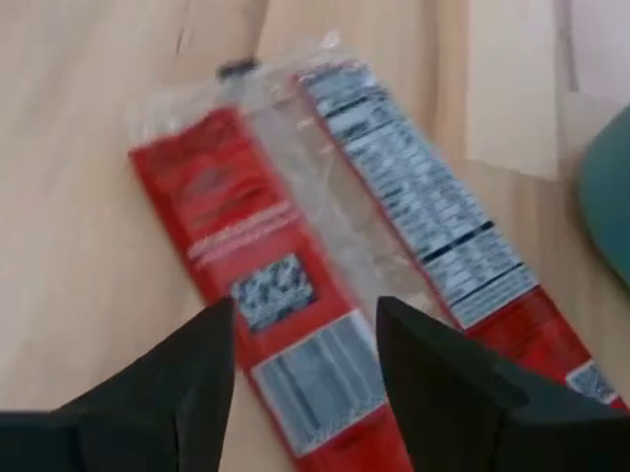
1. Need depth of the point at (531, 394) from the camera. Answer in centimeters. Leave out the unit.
6.5
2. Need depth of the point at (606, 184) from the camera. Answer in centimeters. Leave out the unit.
18.0
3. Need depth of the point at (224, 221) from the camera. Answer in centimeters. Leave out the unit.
14.6
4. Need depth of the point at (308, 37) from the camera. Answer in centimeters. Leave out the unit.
19.7
